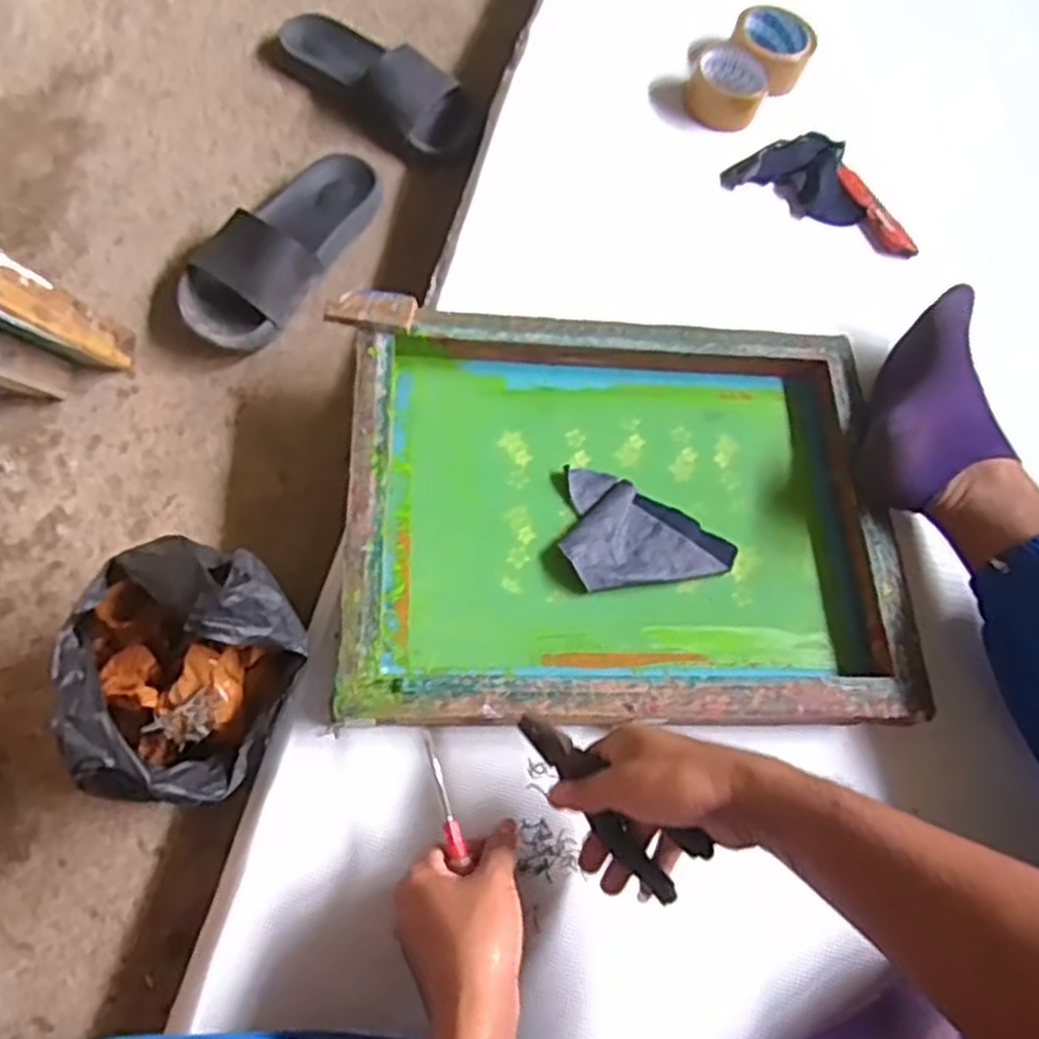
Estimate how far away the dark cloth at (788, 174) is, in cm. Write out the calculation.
Edges: (725, 169), (861, 222)
Real size ≈ 15.2 cm
Apparent size = √((861 − 725)² + (222 − 169)²) = 146 px
Focal length ≈ 800 px
Distance from the camera = focal length × real size ÷ apparent size = 800 × 15.2 ÷ 146 = 83.3 cm
